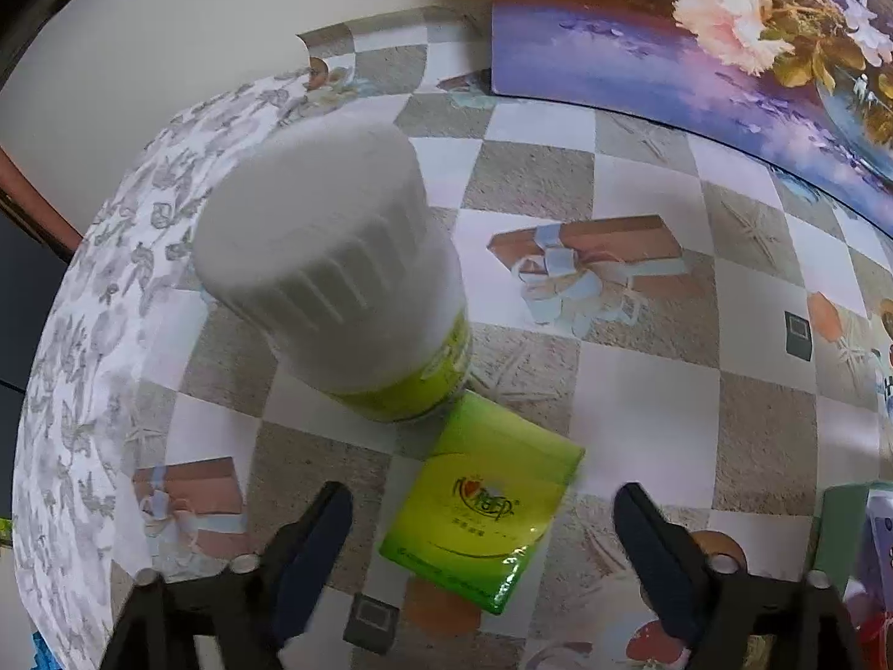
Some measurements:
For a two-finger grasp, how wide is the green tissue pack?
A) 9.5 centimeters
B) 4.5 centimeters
B
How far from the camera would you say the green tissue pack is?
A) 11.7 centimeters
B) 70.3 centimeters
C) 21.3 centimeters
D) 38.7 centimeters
A
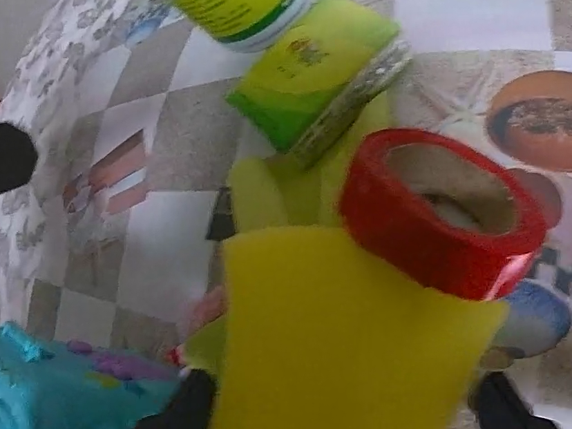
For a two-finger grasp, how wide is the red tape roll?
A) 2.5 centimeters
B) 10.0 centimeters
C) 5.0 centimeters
C
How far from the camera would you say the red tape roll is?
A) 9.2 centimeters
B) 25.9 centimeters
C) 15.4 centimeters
A
